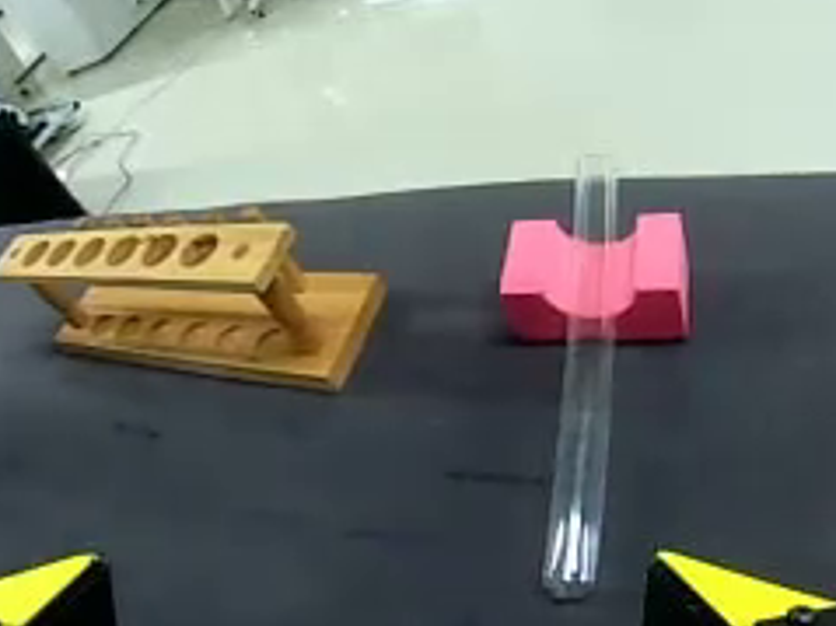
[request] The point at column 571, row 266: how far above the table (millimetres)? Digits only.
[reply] 30
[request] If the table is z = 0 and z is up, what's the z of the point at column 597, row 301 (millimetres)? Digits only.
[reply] 21
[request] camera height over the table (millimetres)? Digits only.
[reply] 265
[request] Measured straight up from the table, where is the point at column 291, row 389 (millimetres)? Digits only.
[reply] 0
